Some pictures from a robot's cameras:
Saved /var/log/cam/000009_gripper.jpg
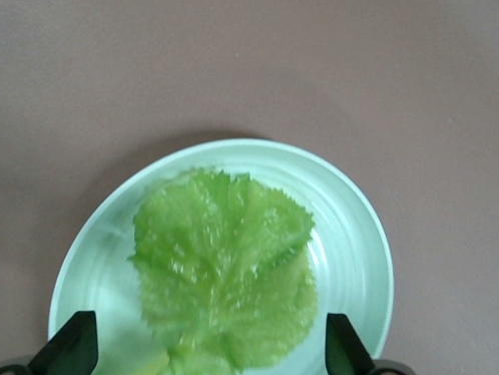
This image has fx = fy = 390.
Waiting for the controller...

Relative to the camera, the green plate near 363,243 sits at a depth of 24.1 cm.
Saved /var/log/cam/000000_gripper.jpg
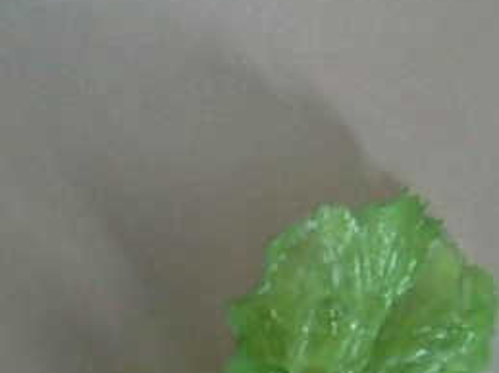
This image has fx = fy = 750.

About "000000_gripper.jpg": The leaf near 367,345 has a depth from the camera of 16.9 cm.
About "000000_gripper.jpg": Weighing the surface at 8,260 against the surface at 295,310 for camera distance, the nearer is the surface at 295,310.
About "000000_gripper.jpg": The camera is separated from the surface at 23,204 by 20.8 cm.
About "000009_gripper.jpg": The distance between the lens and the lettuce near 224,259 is 21.3 cm.
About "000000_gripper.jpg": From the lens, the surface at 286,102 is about 20.6 cm away.
